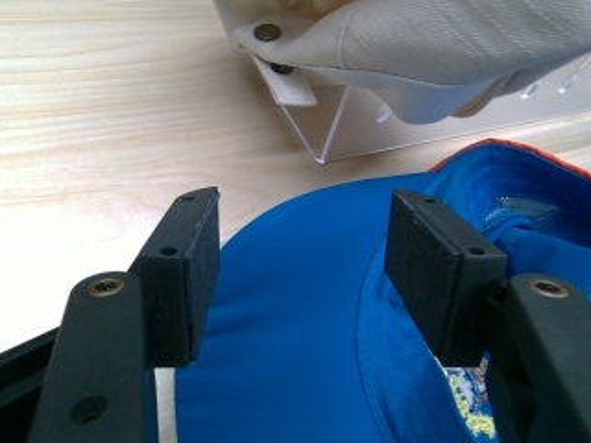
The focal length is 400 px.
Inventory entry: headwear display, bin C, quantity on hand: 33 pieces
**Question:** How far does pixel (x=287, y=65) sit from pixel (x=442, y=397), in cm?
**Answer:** 14.7 cm.

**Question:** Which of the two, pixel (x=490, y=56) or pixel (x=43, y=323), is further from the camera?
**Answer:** Pixel (x=43, y=323).

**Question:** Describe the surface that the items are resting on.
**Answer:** The items are on a pale surface with a wood-grain look.

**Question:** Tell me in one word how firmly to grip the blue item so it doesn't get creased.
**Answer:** Gently

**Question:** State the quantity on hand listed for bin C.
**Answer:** 33 pieces

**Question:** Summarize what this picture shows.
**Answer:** A two-fingered gripper is positioned over a blue cap, with a beige-grey fabric item with snaps resting on a clear plastic stand behind it.

